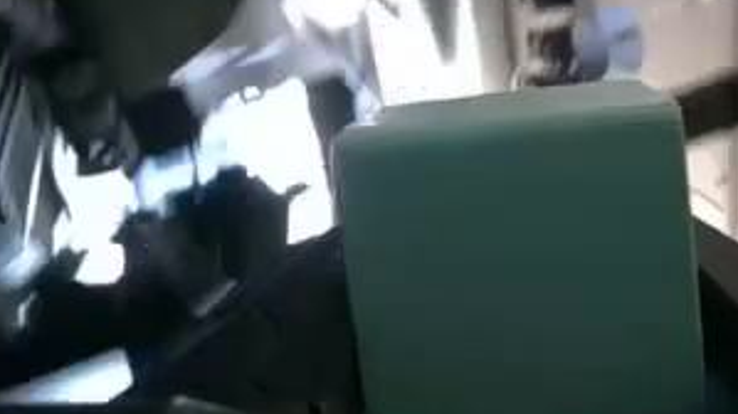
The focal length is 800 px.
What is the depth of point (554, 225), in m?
0.075
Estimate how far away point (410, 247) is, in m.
0.077
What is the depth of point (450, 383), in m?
0.077
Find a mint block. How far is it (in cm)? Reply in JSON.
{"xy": [517, 257], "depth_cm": 7.6}
